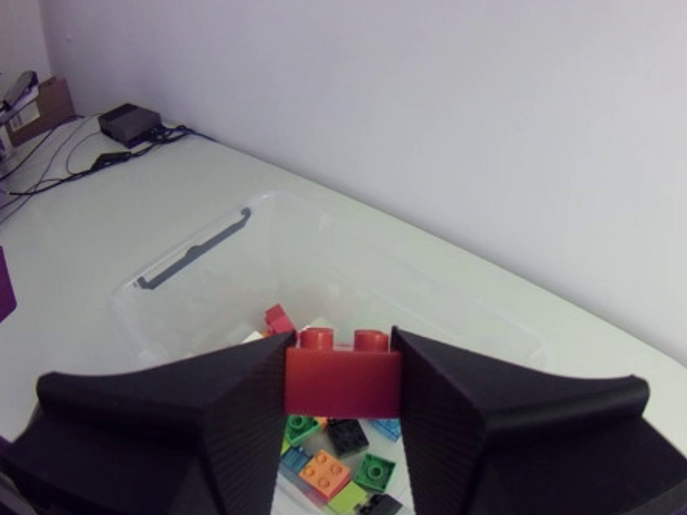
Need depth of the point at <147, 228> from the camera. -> 21.4 inches
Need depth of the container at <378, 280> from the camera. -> 11.2 inches
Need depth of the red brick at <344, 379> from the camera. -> 3.6 inches
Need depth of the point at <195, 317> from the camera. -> 12.1 inches
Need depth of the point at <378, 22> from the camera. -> 15.7 inches
